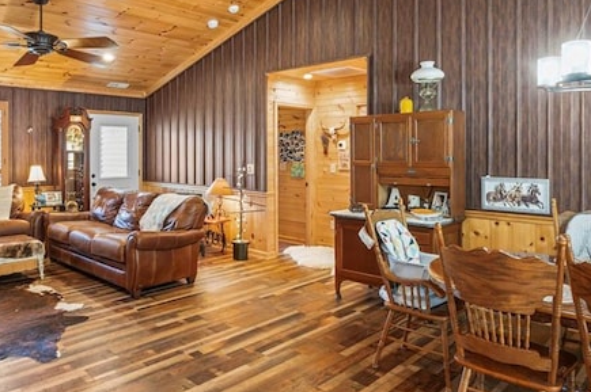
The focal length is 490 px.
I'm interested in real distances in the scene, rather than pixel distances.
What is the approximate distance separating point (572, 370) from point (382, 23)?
4159mm

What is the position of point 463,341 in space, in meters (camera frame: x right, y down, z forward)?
(0.83, 0.72, 2.53)

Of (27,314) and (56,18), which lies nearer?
(27,314)

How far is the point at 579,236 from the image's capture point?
376 centimetres

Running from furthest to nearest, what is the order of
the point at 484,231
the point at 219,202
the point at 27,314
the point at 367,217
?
the point at 219,202, the point at 484,231, the point at 27,314, the point at 367,217

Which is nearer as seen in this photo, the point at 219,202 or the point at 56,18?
the point at 56,18

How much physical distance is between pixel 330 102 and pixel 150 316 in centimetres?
467

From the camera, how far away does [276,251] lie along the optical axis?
7017 millimetres

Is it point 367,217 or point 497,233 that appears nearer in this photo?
point 367,217

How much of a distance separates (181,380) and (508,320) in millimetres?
1973

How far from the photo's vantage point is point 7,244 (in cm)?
508

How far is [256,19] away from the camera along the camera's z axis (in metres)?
6.92

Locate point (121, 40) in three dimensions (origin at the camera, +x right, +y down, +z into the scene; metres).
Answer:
(-2.45, -2.21, 6.63)

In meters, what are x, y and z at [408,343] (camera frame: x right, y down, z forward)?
(0.79, 1.05, 3.59)

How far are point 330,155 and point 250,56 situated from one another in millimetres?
2010

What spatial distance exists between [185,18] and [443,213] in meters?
4.19

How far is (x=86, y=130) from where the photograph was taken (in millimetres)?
7697

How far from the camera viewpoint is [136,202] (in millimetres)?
5935

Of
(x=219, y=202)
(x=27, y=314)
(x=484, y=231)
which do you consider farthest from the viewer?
(x=219, y=202)

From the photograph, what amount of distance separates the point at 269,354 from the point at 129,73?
597 cm

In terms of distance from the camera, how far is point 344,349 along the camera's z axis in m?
3.75

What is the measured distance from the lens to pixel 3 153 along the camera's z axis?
717 cm

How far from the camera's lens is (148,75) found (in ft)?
26.7
